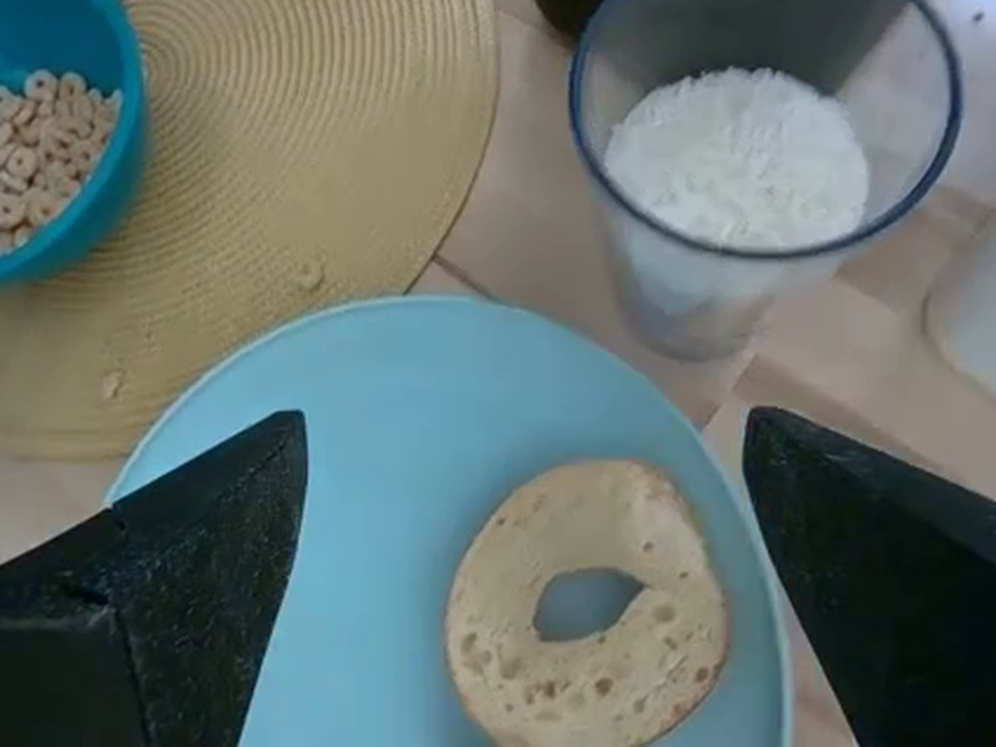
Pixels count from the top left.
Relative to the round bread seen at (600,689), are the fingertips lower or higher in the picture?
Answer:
Higher.
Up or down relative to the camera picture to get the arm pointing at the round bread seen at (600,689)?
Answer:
Down.
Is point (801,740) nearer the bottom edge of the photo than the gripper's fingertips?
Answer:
Yes.
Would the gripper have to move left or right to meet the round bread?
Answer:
Right.
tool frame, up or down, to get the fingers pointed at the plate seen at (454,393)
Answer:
Down.
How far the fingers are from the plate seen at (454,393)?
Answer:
Roughly 210 mm.
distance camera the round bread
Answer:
Roughly 256 mm.
